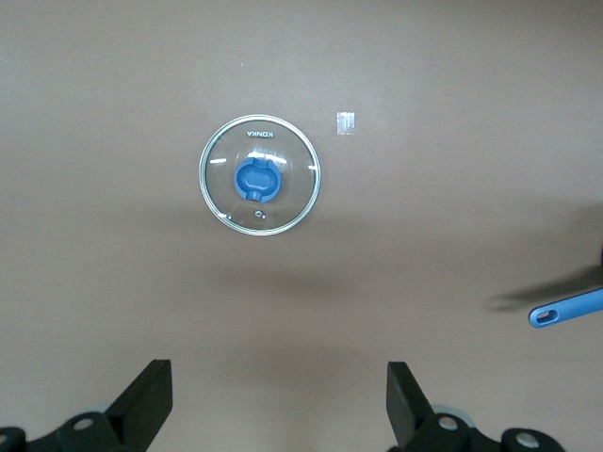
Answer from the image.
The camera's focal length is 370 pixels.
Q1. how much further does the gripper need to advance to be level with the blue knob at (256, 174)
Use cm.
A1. about 32.1 cm

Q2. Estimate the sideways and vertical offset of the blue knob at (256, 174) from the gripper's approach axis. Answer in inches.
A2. left: 2.1 in / up: 4.2 in

